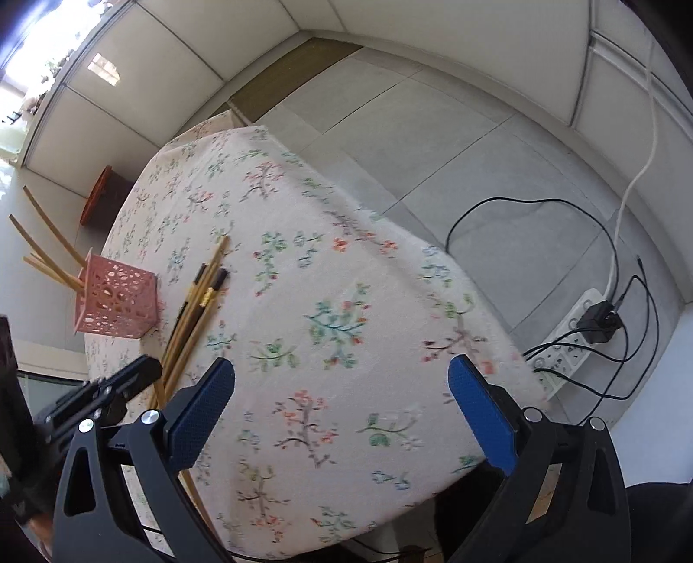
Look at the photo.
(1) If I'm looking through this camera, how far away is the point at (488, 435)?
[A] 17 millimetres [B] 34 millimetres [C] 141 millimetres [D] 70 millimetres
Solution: D
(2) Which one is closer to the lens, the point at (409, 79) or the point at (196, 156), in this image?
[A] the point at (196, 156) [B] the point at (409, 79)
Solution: A
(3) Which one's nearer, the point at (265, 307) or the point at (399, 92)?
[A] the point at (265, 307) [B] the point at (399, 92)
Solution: A
